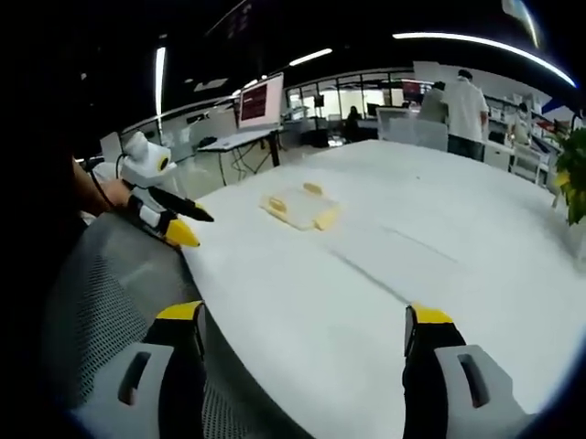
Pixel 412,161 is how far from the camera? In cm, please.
64.1 centimetres

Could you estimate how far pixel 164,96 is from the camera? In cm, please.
353.4 centimetres

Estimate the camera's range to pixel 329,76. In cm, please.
454.1 centimetres

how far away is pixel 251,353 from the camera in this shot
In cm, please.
16.3 centimetres

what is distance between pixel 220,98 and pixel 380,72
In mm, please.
4763 millimetres

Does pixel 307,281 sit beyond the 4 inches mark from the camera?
yes

